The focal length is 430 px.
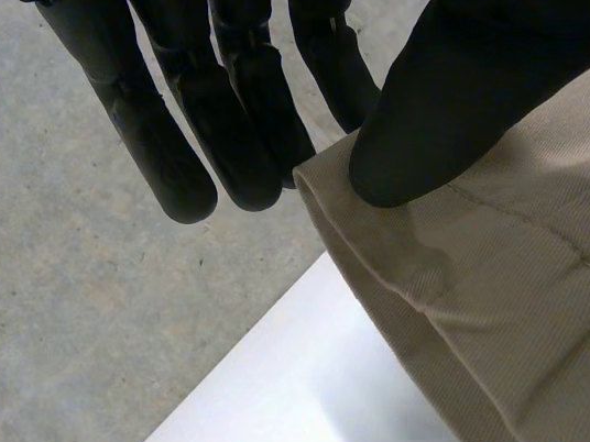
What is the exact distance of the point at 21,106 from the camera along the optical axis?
18.10 inches

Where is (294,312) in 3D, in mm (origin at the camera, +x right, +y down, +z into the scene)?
(0, 100, 471)

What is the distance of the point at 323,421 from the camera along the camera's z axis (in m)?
0.310

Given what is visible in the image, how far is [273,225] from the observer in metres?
0.528

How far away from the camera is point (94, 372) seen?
1.600 ft

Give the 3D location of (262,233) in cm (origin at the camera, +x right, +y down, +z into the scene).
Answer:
(-3.9, 1.5, 52.5)

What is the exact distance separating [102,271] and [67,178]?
0.109 meters

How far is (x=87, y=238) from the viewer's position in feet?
1.577

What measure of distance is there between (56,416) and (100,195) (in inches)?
9.81

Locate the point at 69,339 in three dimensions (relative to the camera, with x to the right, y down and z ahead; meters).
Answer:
(-0.249, 0.131, 0.481)

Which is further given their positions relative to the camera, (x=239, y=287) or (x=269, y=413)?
(x=239, y=287)

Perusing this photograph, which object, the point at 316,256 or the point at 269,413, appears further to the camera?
the point at 316,256

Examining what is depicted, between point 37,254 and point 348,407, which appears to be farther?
point 37,254

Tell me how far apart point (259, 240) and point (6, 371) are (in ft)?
1.004

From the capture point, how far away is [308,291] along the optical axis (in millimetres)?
487

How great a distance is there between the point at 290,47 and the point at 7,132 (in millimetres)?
328

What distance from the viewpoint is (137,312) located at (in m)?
0.496

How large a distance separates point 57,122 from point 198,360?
0.310 meters

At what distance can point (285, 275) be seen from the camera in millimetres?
533

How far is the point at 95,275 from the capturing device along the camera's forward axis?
1.589 ft

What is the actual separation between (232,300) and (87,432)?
0.707 feet
